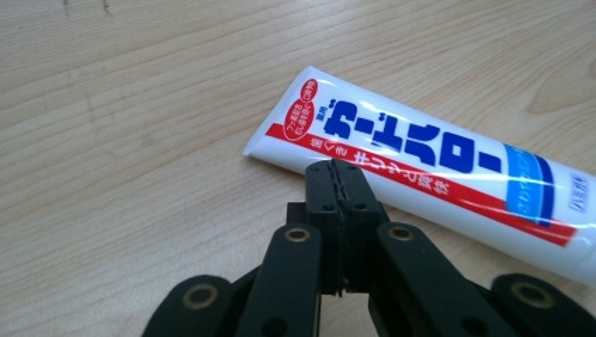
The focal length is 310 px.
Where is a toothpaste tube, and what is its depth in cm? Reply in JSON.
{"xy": [509, 198], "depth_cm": 12.1}
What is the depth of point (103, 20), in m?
0.17
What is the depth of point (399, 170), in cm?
12.9
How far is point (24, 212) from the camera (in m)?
0.12
